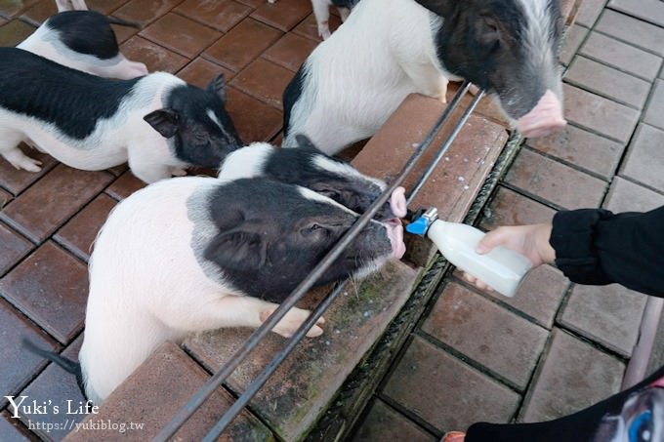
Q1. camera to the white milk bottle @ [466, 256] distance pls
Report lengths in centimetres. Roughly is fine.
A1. 116 centimetres.

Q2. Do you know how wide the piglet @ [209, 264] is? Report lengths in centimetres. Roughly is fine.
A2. 24 centimetres.

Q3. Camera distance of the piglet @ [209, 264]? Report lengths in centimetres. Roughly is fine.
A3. 112 centimetres.

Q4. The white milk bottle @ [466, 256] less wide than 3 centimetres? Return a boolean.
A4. False

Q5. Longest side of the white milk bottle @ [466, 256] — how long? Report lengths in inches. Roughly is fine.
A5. 7 inches.

